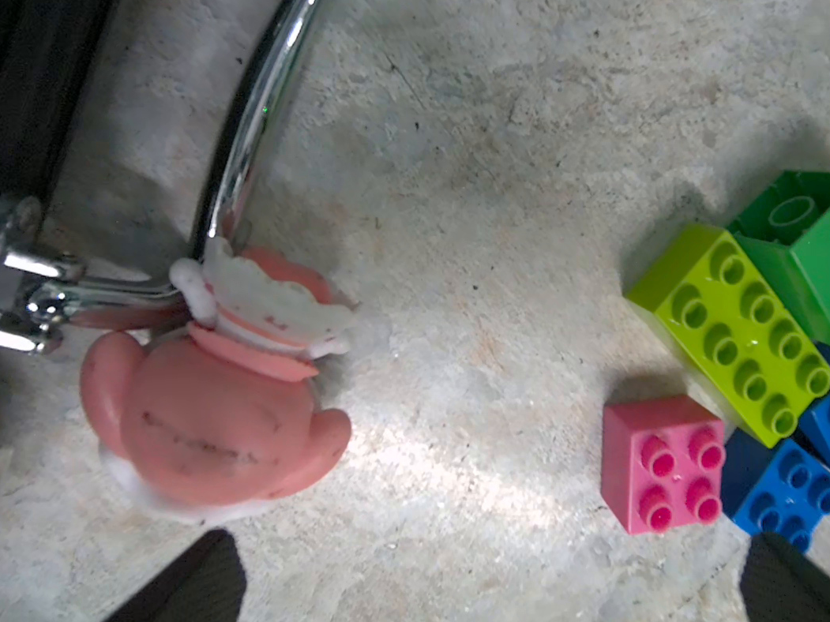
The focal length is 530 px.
tool tip to the pink figurine near (213, 432):
6.1 cm
distance from fingertips to the pink toy near (661, 439):
8.1 cm
